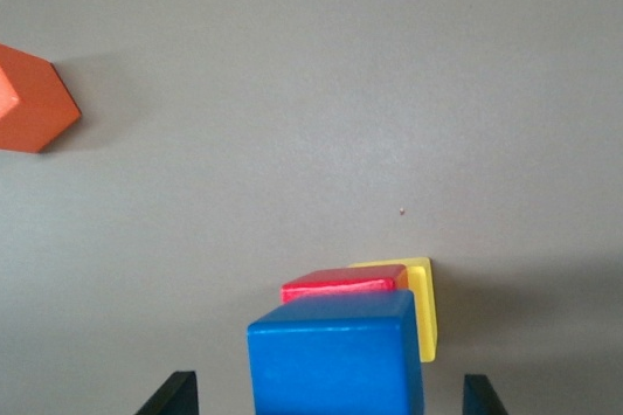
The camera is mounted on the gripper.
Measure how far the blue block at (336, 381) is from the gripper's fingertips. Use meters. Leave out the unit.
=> 0.029
